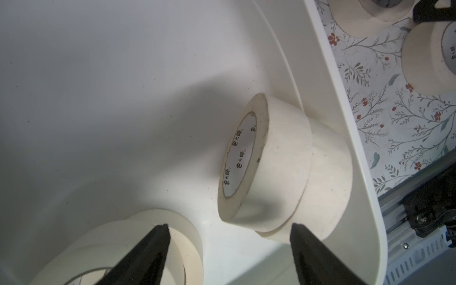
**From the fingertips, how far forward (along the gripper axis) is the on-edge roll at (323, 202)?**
0.015 m

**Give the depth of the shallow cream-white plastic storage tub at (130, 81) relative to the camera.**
0.189 m

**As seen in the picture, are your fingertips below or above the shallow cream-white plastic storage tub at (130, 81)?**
below

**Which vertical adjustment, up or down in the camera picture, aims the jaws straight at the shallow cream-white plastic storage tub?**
up

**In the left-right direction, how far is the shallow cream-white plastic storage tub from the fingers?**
0.115 m to the left

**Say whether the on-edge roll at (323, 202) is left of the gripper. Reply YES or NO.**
NO

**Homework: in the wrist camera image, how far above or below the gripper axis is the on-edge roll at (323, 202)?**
0.007 m up

